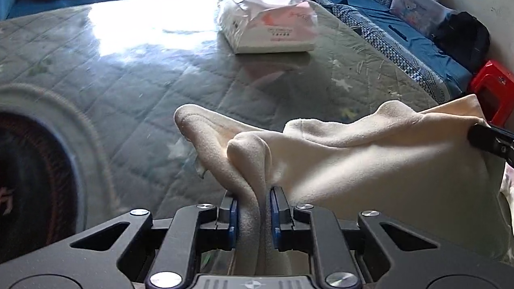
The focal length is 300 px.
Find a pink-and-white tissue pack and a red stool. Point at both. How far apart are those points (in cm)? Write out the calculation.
Pink-and-white tissue pack: pixel (270, 28), depth ≈ 37.5 cm
Red stool: pixel (497, 88), depth ≈ 127.2 cm
Offset in the image plane ≈ 134.4 cm
Depth offset = 127.2 - 37.5 = 89.7 cm
Total distance = sqrt(offset in the image plane^2 + depth offset^2) = sqrt(134.4^2 + 89.7^2) = 161.6 cm
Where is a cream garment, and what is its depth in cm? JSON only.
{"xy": [366, 159], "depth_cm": 18.4}
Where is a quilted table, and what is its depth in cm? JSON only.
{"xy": [155, 78], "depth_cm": 31.0}
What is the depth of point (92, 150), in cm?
22.6
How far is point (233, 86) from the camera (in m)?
0.329
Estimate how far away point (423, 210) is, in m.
0.185
